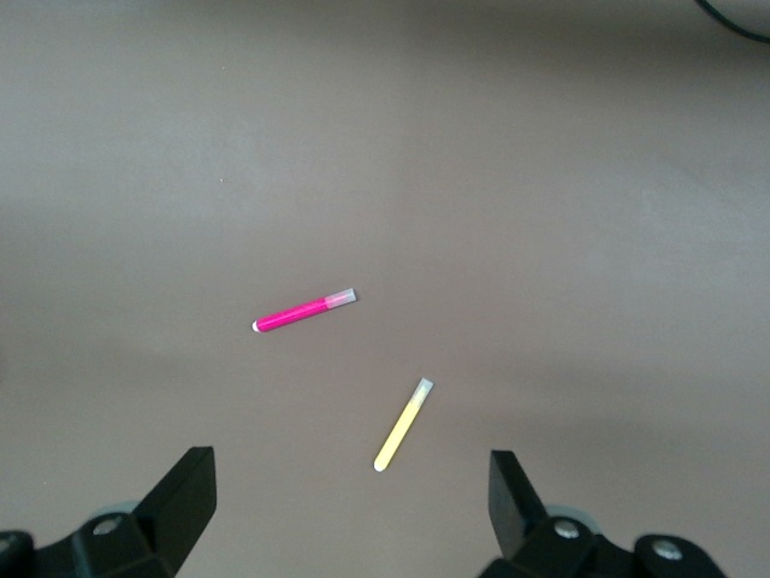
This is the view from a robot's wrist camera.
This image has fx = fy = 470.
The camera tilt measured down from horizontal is 84°.
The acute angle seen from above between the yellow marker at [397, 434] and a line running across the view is 61°.
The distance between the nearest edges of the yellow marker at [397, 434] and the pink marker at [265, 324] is 129 mm.
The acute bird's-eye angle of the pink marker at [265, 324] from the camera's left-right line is 19°.
